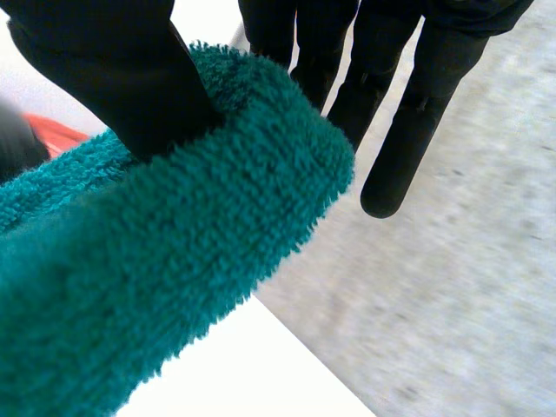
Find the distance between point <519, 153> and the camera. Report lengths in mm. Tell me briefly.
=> The camera sees point <519, 153> at a depth of 533 mm.
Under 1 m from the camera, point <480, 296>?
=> Yes.
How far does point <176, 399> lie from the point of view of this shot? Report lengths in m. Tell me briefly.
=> From the viewpoint of this photo, point <176, 399> is 0.390 m away.
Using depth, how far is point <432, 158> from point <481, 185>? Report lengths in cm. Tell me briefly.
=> Point <432, 158> and point <481, 185> sit about 9.1 cm from each other.
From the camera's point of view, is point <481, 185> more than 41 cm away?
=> Yes.
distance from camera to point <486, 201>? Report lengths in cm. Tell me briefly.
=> In camera coordinates, point <486, 201> has a depth of 54.7 cm.
